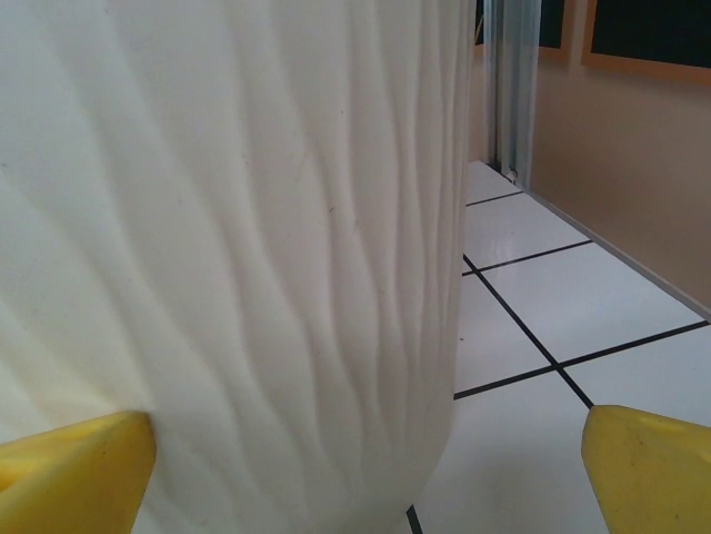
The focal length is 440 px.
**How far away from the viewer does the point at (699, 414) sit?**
It's roughly 0.200 meters from the lens.

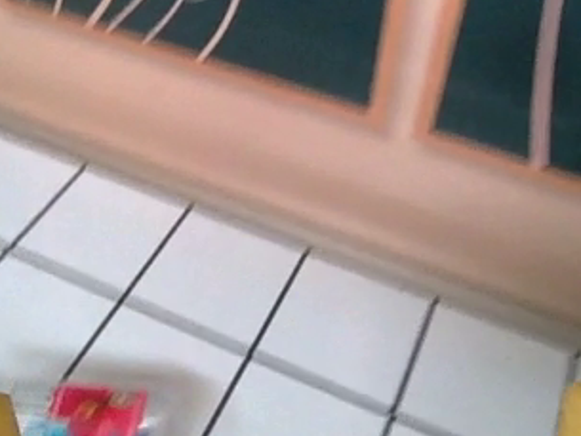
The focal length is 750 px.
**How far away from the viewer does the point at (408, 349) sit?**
It's roughly 0.523 meters from the lens.

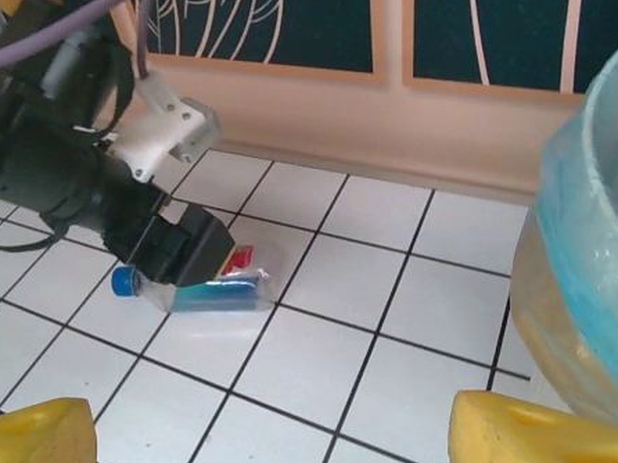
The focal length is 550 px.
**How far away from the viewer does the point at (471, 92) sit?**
It's roughly 0.568 meters from the lens.

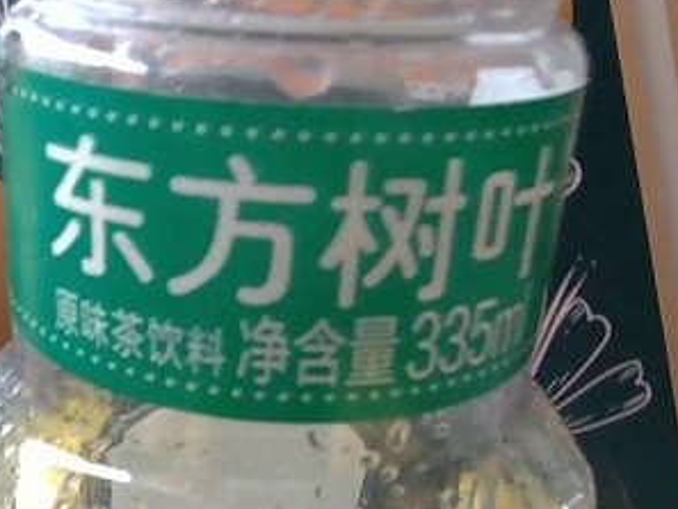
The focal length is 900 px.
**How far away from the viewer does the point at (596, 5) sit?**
It's roughly 0.600 meters from the lens.

